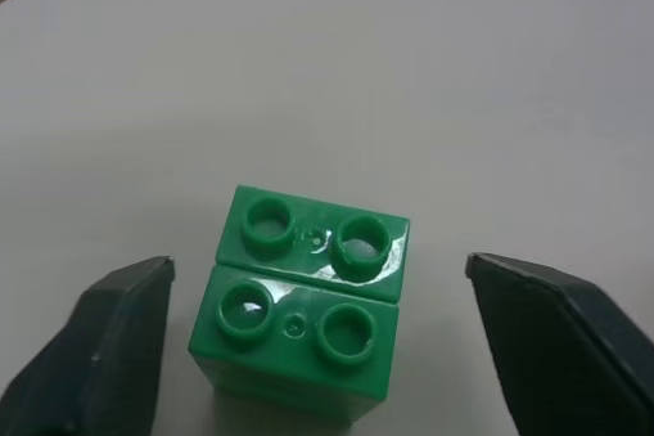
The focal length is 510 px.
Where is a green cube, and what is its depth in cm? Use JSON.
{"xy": [305, 309], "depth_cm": 8.5}
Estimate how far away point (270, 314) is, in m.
0.083
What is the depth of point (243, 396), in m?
0.099
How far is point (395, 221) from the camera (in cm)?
9.2
